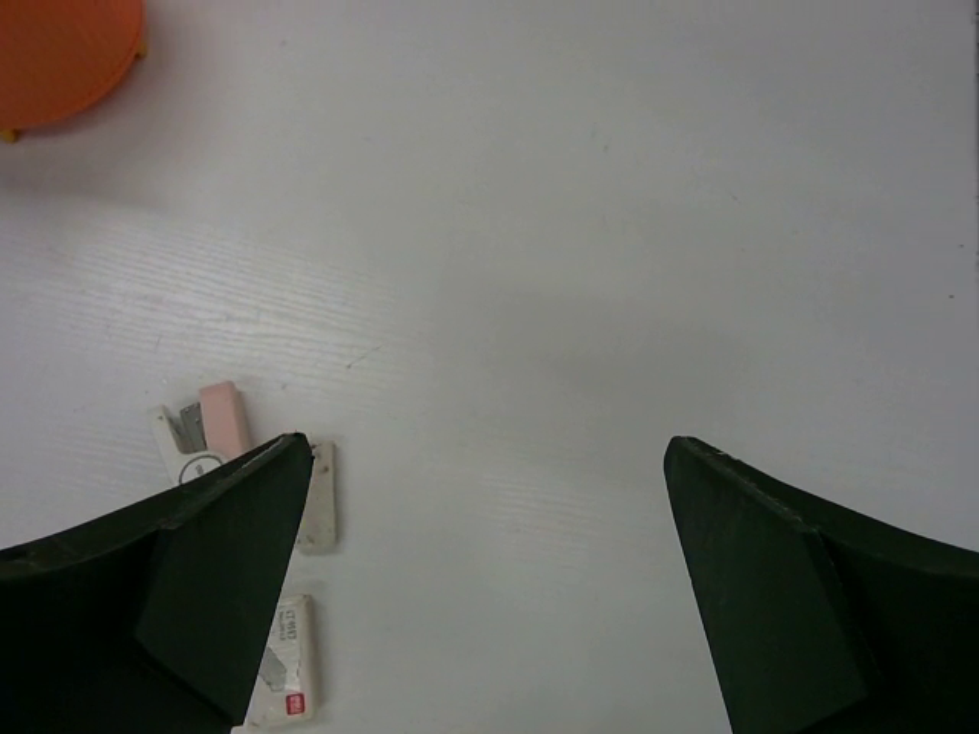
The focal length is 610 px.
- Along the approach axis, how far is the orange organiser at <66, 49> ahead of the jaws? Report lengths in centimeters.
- 23.3 cm
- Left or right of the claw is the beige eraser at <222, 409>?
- left
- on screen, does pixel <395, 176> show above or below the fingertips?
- above
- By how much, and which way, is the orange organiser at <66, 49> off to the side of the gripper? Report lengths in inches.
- left by 8.3 in
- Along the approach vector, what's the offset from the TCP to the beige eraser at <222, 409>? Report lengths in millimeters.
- 93 mm
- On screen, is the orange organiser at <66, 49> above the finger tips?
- yes
